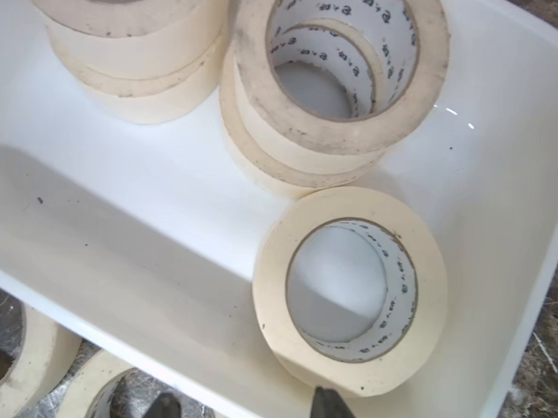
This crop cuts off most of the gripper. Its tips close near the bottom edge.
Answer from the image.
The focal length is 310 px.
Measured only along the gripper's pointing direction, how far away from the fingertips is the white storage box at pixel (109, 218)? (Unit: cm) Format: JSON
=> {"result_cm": 14.2}
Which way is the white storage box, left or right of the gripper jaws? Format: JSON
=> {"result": "left"}
